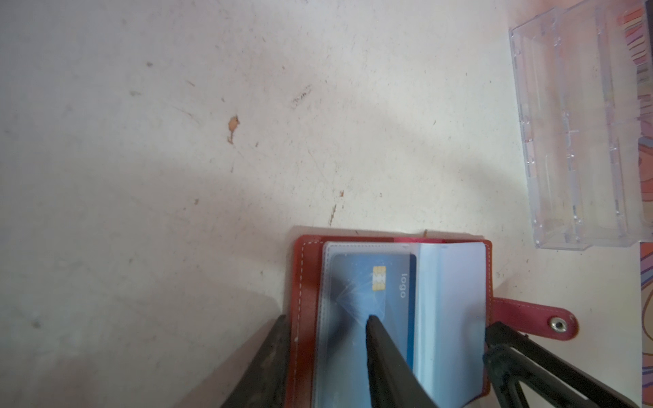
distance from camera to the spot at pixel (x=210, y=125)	8.7 centimeters
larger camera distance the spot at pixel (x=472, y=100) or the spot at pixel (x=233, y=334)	the spot at pixel (x=472, y=100)
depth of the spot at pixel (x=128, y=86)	7.5 centimeters
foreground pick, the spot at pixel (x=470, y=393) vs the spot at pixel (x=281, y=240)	the spot at pixel (x=281, y=240)
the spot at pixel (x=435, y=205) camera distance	14.7 centimeters
